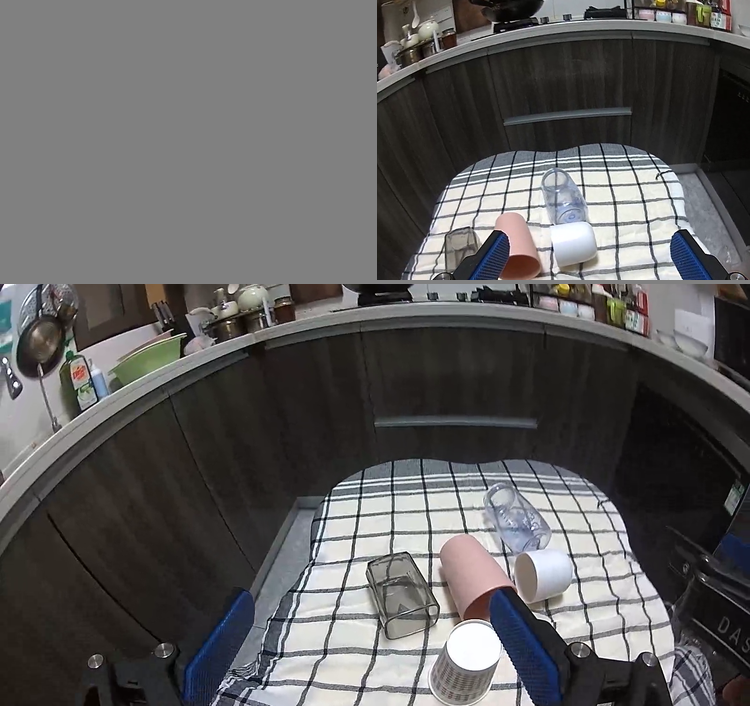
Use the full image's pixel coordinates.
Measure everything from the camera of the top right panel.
- Distance of the white cup at (573, 245) relative to the pink cup at (516, 250)? Round it.
- 8 centimetres
- Tell me how wide the white cup at (573, 245) is. Round it.
- 6 centimetres
